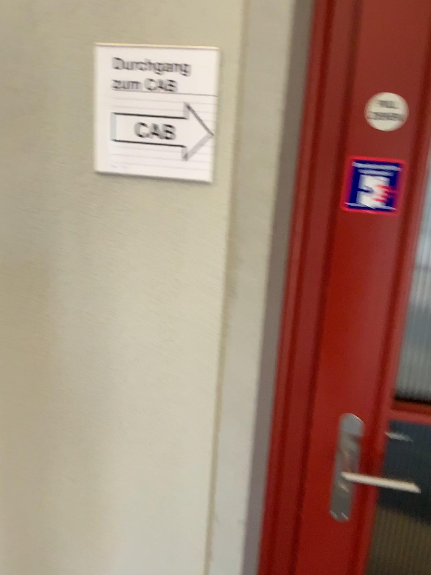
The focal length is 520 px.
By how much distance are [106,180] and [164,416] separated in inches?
18.4

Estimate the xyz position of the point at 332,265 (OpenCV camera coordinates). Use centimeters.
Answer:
(21, -4, 94)

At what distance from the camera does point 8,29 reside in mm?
903

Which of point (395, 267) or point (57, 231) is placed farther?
point (57, 231)

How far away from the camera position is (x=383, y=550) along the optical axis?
3.22ft

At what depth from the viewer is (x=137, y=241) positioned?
942 millimetres

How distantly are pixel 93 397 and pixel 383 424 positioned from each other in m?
0.56

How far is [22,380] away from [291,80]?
2.54 ft

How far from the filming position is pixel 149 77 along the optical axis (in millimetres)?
863

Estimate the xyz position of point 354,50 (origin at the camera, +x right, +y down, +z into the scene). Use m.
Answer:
(0.23, -0.38, 0.84)

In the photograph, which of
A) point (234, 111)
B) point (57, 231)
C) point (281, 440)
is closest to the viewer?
point (234, 111)

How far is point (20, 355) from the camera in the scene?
1059mm

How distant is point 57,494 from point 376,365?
729 mm

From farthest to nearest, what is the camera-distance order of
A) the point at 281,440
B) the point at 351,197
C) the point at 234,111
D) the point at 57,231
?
the point at 281,440
the point at 57,231
the point at 351,197
the point at 234,111

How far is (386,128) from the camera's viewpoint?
0.85 metres

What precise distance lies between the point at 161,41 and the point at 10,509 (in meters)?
1.02

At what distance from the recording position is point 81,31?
0.87 meters

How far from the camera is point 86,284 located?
988 mm

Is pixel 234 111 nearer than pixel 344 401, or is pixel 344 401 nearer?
pixel 234 111

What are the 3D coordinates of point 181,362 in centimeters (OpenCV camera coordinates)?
(-6, 14, 98)

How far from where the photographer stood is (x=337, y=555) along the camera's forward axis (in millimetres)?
1060

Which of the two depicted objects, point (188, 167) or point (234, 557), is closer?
point (188, 167)

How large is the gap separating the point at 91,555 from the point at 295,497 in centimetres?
47
